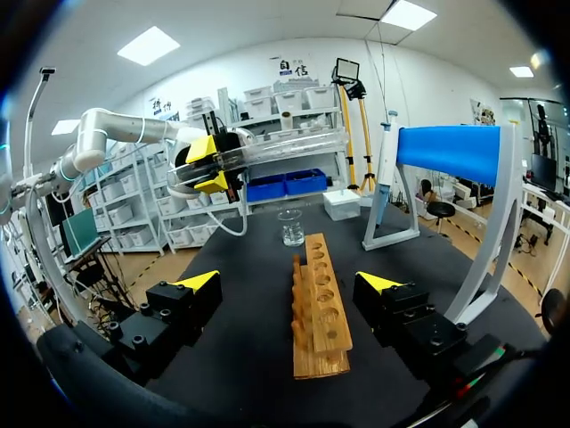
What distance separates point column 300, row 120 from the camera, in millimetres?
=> 1954 mm
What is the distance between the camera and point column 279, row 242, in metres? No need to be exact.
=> 0.53 m
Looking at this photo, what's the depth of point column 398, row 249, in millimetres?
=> 379 mm
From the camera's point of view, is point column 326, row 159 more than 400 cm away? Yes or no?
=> no
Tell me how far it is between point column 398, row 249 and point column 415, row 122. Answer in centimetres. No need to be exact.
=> 280 cm
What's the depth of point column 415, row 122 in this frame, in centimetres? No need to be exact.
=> 215 cm
